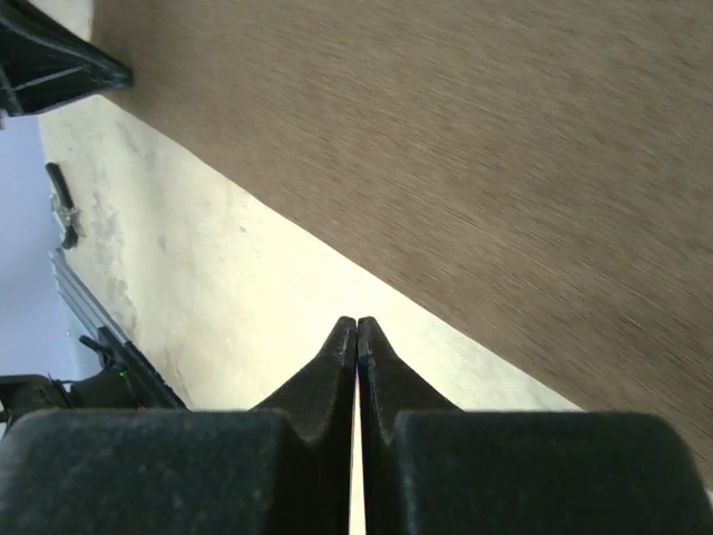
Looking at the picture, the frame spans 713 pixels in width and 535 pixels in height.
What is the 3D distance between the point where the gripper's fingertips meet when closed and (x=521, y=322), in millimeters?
73

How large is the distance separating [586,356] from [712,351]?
38mm

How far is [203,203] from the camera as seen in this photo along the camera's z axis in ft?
1.137

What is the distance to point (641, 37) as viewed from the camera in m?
0.134

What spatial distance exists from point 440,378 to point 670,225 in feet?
0.390

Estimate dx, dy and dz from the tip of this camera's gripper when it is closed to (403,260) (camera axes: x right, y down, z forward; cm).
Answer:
(2.1, -2.1, 7.2)

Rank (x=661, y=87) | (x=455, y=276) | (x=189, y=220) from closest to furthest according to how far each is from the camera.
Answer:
1. (x=661, y=87)
2. (x=455, y=276)
3. (x=189, y=220)

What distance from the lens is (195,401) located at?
1.553 feet

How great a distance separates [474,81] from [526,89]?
0.81 inches

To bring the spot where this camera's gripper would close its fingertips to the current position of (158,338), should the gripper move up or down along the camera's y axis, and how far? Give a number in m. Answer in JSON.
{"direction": "down", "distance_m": 0.056}

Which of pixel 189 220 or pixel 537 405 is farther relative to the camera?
pixel 189 220

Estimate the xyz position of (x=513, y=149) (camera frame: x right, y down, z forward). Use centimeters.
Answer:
(5.5, -4.1, 17.0)

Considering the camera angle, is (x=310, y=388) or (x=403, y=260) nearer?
(x=310, y=388)

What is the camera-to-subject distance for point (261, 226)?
301 mm

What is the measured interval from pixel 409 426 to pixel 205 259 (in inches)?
14.02

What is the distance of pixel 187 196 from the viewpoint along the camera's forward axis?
1.185ft

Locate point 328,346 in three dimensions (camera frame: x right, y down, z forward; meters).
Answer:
(-0.007, 0.019, 0.115)

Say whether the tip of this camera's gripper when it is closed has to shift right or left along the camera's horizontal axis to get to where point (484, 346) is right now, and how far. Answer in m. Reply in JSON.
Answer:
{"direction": "right", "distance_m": 0.053}

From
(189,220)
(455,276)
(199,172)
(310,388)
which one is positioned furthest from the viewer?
(189,220)

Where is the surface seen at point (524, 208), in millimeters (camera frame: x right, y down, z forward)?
(60, -21, 172)

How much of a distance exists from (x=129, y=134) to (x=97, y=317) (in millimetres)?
339

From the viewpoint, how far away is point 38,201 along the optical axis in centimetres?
68.2

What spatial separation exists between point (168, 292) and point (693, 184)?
410 millimetres

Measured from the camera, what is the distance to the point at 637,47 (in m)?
0.135

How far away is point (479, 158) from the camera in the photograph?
0.591 feet

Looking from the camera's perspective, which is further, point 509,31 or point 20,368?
point 20,368

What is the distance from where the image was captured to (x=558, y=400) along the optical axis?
0.182 metres
